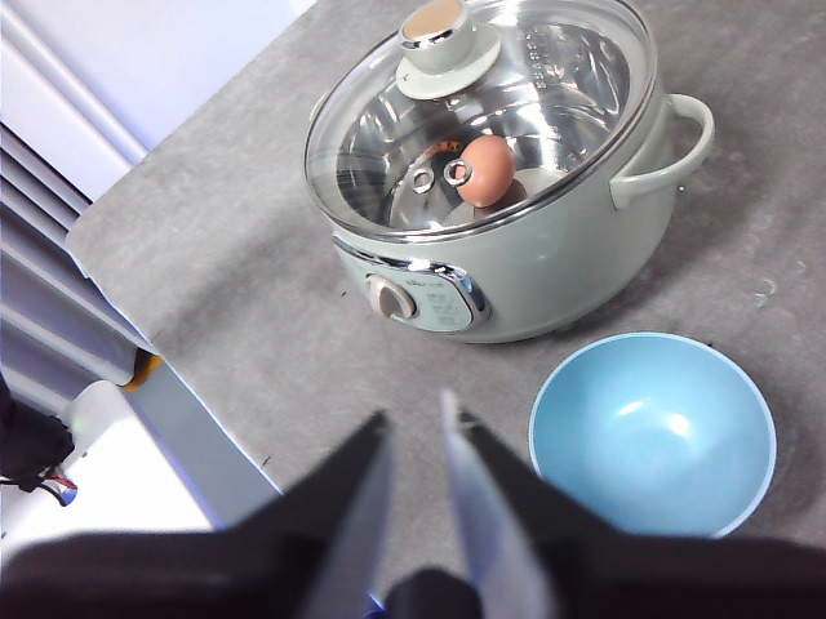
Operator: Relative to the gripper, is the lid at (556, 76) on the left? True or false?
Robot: False.
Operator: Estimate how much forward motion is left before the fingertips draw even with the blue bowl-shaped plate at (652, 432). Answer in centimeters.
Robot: The blue bowl-shaped plate at (652, 432) lies ahead of the gripper tips, along the gripper axis, by 18.1 cm.
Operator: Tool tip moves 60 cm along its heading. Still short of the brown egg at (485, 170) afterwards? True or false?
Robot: False.
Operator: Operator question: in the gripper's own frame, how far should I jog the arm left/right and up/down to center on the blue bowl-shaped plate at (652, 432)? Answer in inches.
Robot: In the tool frame, pointing the fingers straight at the blue bowl-shaped plate at (652, 432) calls for a shift of 5.4 in right and 4.8 in down.
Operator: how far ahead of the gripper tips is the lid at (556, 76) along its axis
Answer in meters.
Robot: The gripper's remaining advance to be level with the lid at (556, 76) is 0.354 m.
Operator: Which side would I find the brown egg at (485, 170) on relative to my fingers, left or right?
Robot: From the hand's current position, the brown egg at (485, 170) is to the right.
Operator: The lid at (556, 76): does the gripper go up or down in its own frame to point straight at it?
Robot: In the gripper's frame, pointing straight at the lid at (556, 76) requires the gripper to move up.
